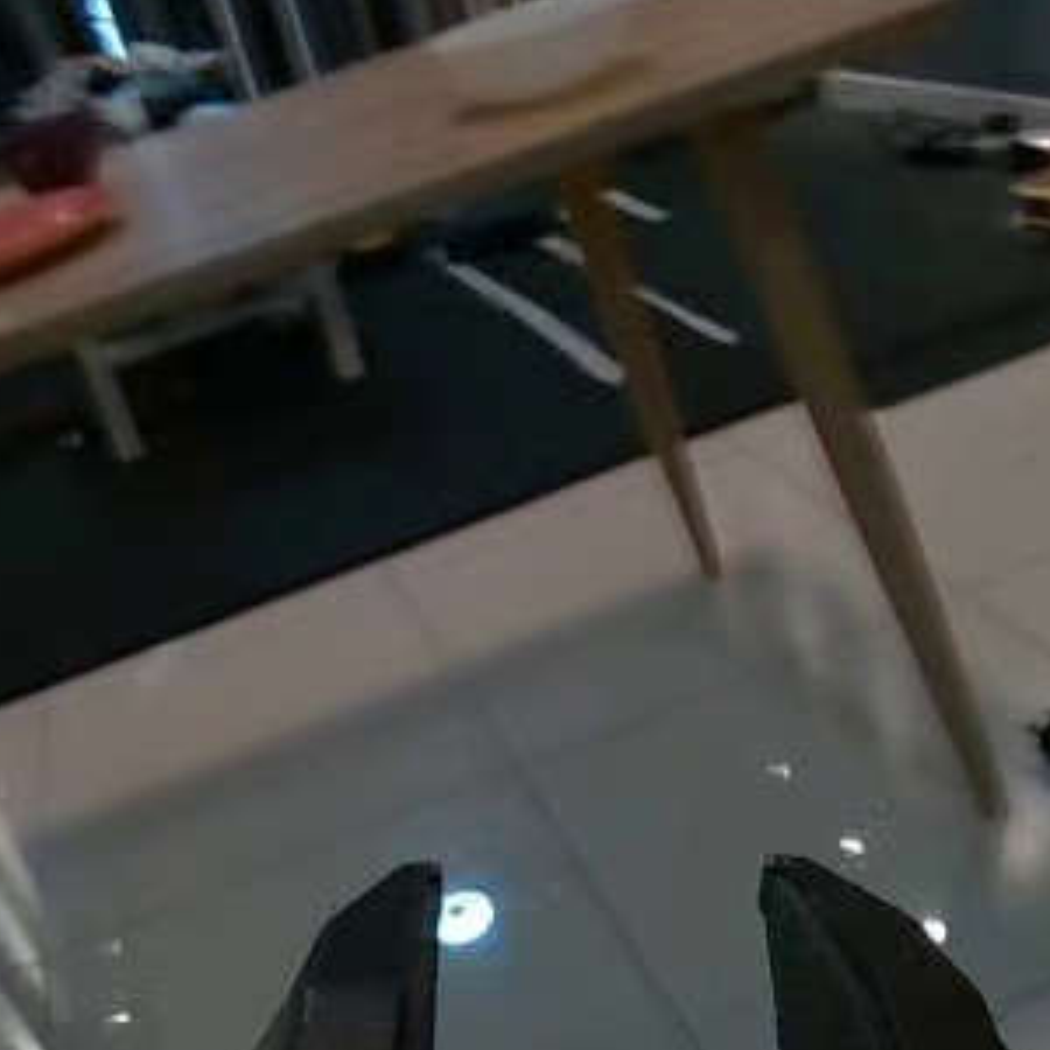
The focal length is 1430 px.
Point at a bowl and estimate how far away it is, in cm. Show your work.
Pixel: (537, 50)
Endpoints: (450, 74), (631, 22)
Size in the image = sqrt((631 - 450)^2 + (74 - 22)^2) = 188 px
Actual size ≈ 13.1 cm
Depth = focal length * actual size / size in the image = 1430 * 13.1 / 188 = 99.6 cm
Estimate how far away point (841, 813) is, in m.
1.35
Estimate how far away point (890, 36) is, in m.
0.91
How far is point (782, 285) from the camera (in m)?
1.08
